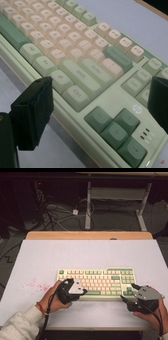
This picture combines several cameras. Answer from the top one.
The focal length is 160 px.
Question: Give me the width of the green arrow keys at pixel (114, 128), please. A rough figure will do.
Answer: 0.02 m.

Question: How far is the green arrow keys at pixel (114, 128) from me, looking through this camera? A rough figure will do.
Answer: 0.13 m.

